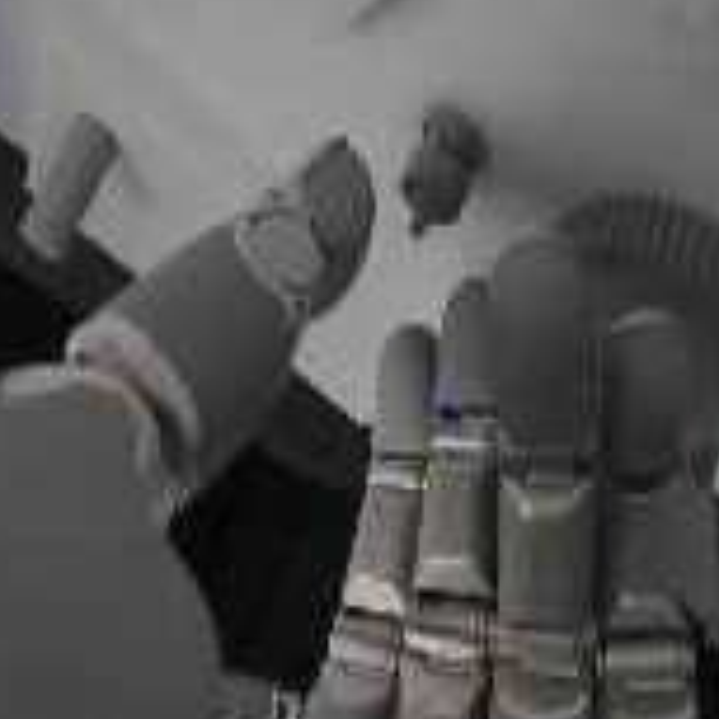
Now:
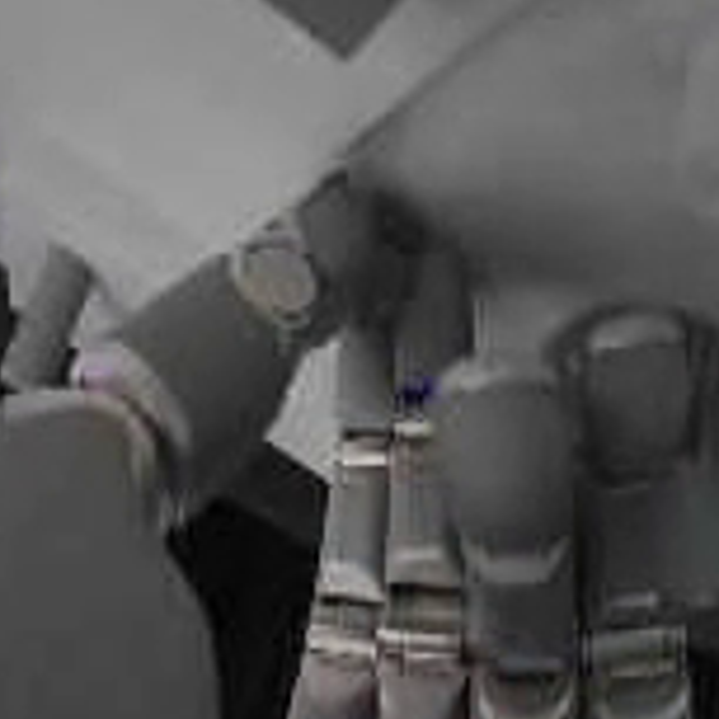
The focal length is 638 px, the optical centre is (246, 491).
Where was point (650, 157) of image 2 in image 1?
[640, 36]
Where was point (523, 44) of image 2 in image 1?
out of view
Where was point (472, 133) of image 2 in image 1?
[480, 7]
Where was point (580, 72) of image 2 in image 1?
out of view
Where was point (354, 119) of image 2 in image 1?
out of view
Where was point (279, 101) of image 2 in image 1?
out of view
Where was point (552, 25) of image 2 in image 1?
out of view
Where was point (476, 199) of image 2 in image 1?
[482, 75]
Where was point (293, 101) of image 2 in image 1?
out of view
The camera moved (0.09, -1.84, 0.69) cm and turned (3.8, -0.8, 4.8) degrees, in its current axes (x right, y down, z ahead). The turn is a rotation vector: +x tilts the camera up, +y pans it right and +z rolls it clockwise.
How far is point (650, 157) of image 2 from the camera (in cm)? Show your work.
Same point in image 1: (640, 36)
Lens distortion: too large to triangulate
Estimated depth ≈ 7.3 cm
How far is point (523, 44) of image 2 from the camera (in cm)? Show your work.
Same point in image 1: out of view, so can't triangulate
Estimated depth ≈ 6.9 cm
